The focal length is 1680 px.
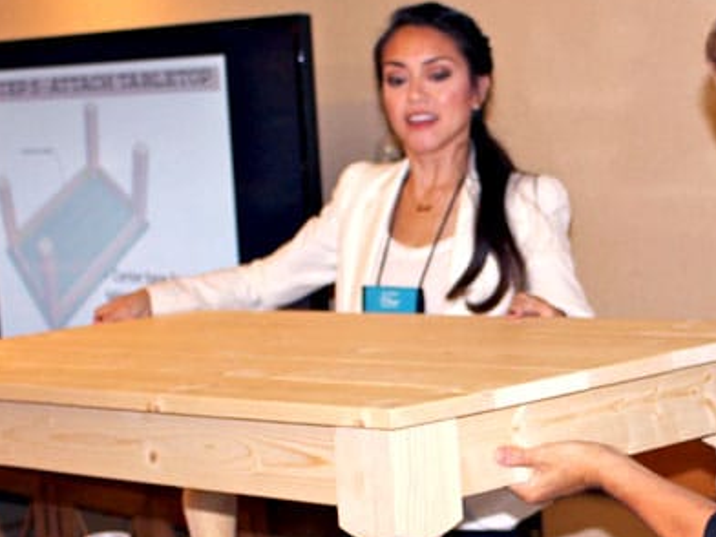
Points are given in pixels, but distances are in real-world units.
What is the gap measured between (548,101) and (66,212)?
1.57 m

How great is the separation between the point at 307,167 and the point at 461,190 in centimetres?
90

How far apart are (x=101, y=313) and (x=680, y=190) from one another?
1.21m

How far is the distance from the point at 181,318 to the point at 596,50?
46.7 inches

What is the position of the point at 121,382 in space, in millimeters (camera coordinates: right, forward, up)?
(-286, 2062, -139)

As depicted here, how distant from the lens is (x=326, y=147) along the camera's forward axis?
425 cm

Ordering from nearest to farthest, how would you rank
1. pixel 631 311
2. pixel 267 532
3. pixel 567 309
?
pixel 567 309
pixel 631 311
pixel 267 532

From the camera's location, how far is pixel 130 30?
4.46m

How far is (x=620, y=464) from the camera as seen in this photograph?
174cm

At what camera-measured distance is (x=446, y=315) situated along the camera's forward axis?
2.76m

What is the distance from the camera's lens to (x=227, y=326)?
2.72 m

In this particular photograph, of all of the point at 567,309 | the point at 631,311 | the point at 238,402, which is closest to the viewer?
the point at 238,402

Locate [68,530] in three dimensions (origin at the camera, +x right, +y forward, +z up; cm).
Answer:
(-89, 519, -81)

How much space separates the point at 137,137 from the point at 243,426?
8.58ft

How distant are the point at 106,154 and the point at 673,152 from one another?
5.52 ft

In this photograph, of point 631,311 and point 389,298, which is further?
point 631,311

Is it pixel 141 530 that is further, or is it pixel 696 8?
pixel 141 530

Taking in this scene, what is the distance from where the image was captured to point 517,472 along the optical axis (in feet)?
5.82

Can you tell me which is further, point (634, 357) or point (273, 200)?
point (273, 200)

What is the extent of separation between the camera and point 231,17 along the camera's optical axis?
14.6 feet

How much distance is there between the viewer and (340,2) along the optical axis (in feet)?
13.5

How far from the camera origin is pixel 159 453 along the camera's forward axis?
1.98m

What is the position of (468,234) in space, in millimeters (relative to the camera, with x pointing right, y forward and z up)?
(197, 2993, 60)
